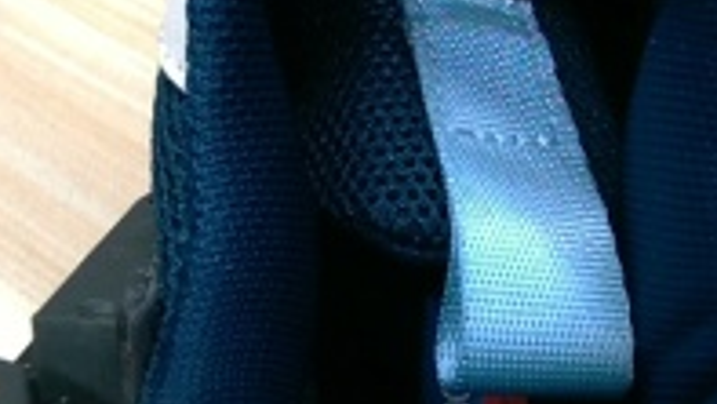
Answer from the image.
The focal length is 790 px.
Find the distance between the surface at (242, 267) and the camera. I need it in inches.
2.8 inches
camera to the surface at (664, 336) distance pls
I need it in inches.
2.9 inches
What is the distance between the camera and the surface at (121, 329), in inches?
2.9 inches
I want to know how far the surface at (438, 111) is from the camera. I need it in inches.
3.1 inches
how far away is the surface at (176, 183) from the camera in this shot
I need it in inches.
2.9 inches
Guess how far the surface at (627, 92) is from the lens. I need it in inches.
3.2 inches
